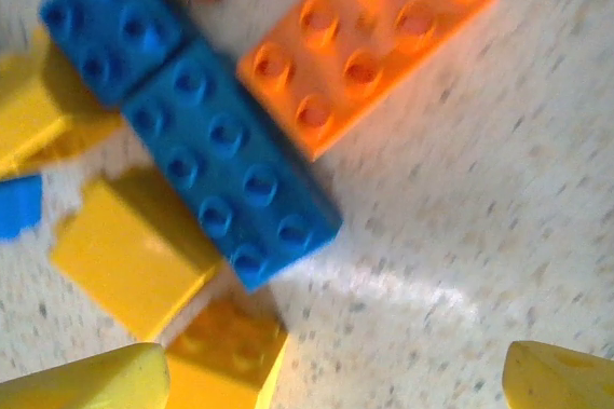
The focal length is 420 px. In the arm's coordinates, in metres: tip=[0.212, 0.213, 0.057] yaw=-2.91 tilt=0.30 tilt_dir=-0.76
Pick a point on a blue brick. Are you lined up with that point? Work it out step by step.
Blue brick: pixel (11, 203)
Going straight down, the gripper lands at: (358, 282)
Offset right in the picture ~ -0.113 m
Offset up in the picture ~ 0.028 m
Picture right, in the arm's axes = (cos(yaw), sin(yaw)) = (cos(-2.91), sin(-2.91)) = (-0.973, -0.230)
Picture up, in the arm's axes = (-sin(yaw), cos(yaw)) = (0.230, -0.973)
Move = offset right * picture right + offset up * picture up = -0.113 * (-0.973, -0.230) + 0.028 * (0.230, -0.973) = (0.116, -0.001) m
Target = tip + move = (0.212, 0.213) + (0.116, -0.001) = (0.328, 0.212) m
Length of the move = sqrt(0.116**2 + (-0.001)**2) = 0.116 m
Lined up (within 0.02 m)? 0.116 >= 0.02, so no
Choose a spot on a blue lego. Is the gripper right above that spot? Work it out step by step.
Blue lego: pixel (256, 198)
Going straight down, the gripper lands at: (358, 282)
Offset right in the picture ~ -0.025 m
Offset up in the picture ~ 0.033 m
Picture right, in the arm's axes = (cos(yaw), sin(yaw)) = (cos(-2.91), sin(-2.91)) = (-0.973, -0.230)
Picture up, in the arm's axes = (-sin(yaw), cos(yaw)) = (0.230, -0.973)
Move = offset right * picture right + offset up * picture up = -0.025 * (-0.973, -0.230) + 0.033 * (0.230, -0.973) = (0.032, -0.026) m
Target = tip + move = (0.212, 0.213) + (0.032, -0.026) = (0.244, 0.187) m
Length of the move = sqrt(0.032**2 + (-0.026)**2) = 0.041 m
Lined up (within 0.02 m)? 0.041 >= 0.02, so no
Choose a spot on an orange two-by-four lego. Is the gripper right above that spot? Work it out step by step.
Orange two-by-four lego: pixel (390, 2)
Going straight down, the gripper lands at: (358, 282)
Offset right in the picture ~ 0.010 m
Offset up in the picture ~ 0.080 m
Picture right, in the arm's axes = (cos(yaw), sin(yaw)) = (cos(-2.91), sin(-2.91)) = (-0.973, -0.230)
Picture up, in the arm's axes = (-sin(yaw), cos(yaw)) = (0.230, -0.973)
Move = offset right * picture right + offset up * picture up = 0.010 * (-0.973, -0.230) + 0.080 * (0.230, -0.973) = (0.009, -0.080) m
Target = tip + move = (0.212, 0.213) + (0.009, -0.080) = (0.221, 0.133) m
Length of the move = sqrt(0.009**2 + (-0.080)**2) = 0.081 m
Lined up (within 0.02 m)? 0.081 >= 0.02, so no
